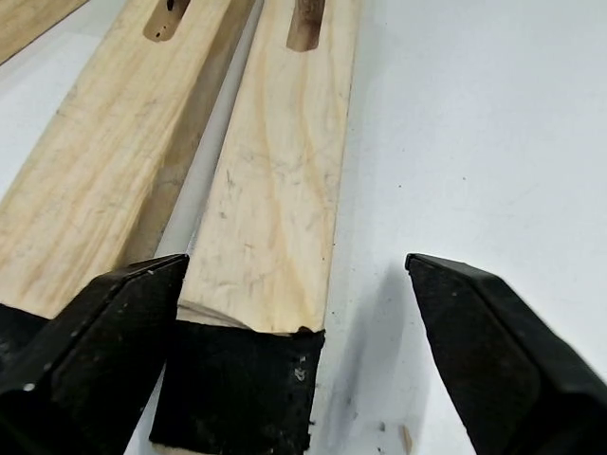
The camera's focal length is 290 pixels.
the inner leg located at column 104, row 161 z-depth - 99 mm
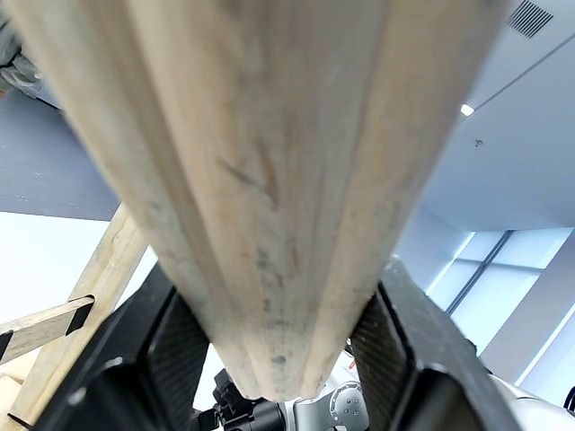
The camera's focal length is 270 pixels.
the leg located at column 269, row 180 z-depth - 41 mm
